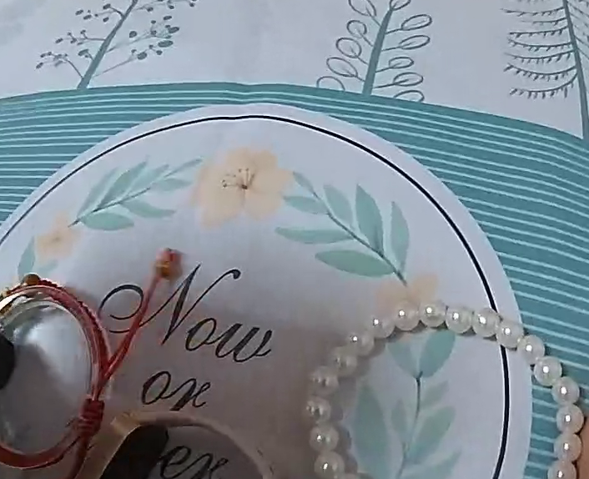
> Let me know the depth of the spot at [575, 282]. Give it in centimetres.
16.3
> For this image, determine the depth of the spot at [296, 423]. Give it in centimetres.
15.4
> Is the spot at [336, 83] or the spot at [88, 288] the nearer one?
spot at [88, 288]
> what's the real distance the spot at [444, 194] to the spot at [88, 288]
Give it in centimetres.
14.2
